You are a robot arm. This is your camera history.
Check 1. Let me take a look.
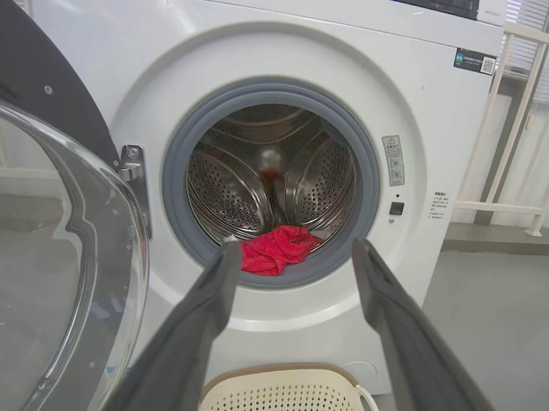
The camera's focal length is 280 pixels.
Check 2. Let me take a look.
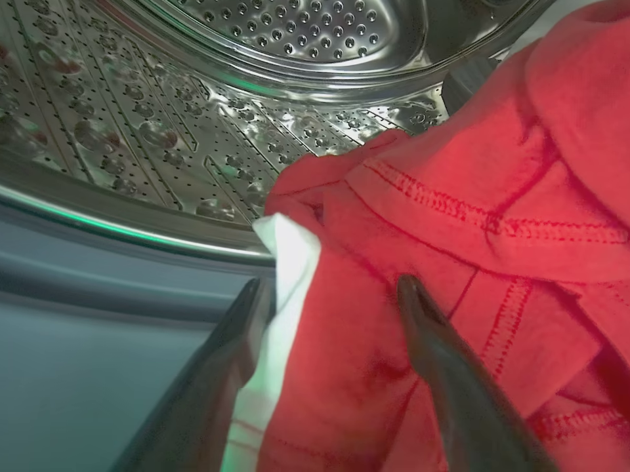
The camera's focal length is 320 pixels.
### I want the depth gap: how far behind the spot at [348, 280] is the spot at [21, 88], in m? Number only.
0.086

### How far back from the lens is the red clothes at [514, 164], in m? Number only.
0.088

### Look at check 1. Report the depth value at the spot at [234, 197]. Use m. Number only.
0.774

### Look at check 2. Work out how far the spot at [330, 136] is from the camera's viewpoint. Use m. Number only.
0.303

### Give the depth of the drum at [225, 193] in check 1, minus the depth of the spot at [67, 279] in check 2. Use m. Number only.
0.681

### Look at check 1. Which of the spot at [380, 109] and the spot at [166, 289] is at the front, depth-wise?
spot at [380, 109]

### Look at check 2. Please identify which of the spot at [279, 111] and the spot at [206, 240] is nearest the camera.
spot at [206, 240]

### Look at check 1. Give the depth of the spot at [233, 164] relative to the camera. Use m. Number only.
0.743

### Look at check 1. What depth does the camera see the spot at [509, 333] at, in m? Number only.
0.754

